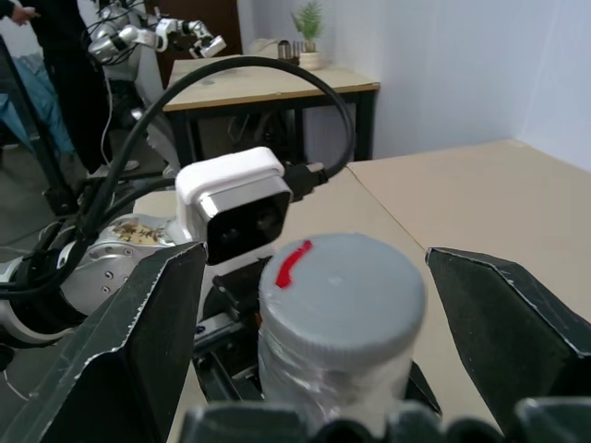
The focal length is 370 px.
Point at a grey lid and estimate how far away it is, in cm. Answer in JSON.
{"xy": [349, 311], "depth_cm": 8.9}
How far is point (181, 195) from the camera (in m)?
0.146
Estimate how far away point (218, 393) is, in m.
0.158
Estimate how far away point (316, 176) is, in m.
0.179
